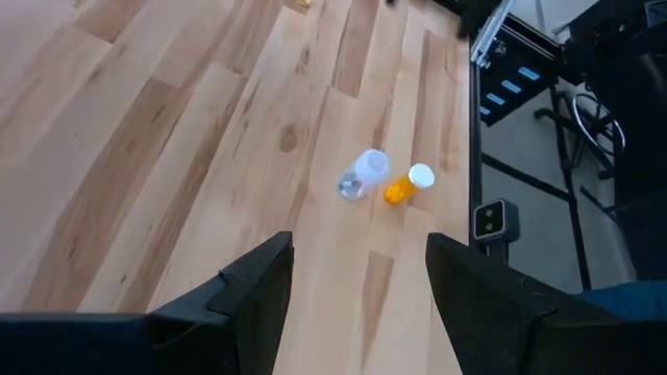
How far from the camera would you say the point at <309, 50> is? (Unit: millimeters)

Close to 442 mm.

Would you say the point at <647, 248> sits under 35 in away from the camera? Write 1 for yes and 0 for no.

0

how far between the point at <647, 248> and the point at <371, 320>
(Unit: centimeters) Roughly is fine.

Estimated: 252 cm.

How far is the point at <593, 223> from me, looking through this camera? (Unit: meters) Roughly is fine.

About 2.08 m from the camera.

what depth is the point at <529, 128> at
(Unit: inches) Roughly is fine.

That's 86 in.

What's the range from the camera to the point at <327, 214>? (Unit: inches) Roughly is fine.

I'd estimate 14 in.

